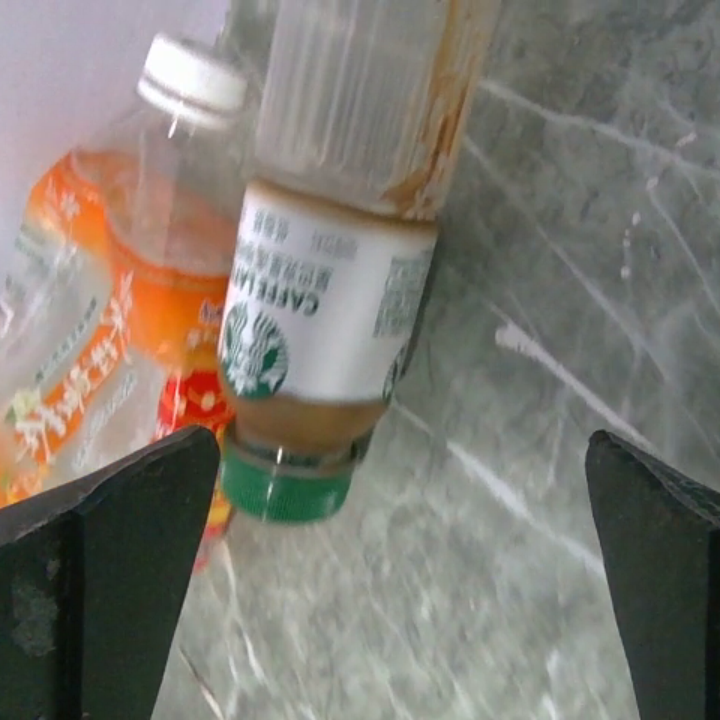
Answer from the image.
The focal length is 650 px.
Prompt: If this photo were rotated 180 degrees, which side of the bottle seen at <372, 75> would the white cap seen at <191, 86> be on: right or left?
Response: right

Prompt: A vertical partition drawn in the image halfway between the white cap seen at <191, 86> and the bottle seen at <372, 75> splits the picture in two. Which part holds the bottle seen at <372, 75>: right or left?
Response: right

